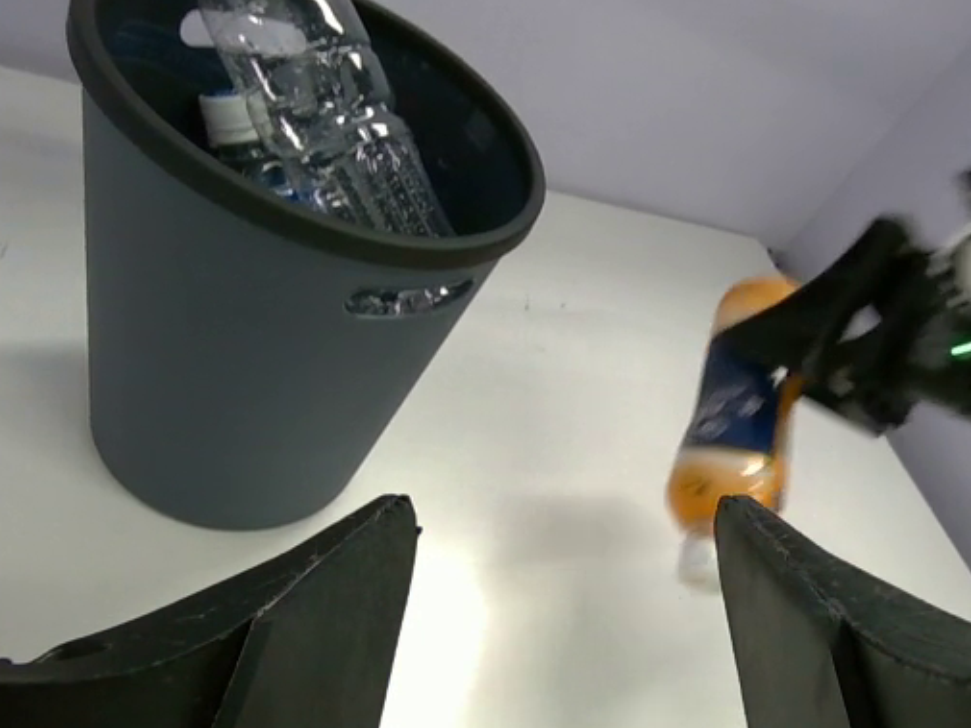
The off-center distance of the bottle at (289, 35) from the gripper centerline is 12.5 centimetres left.
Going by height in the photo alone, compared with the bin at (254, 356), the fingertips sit lower.
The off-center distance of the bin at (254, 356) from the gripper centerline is 12.7 centimetres left.
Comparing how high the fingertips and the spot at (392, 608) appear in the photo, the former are higher.
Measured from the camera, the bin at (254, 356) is 29.5 centimetres away.
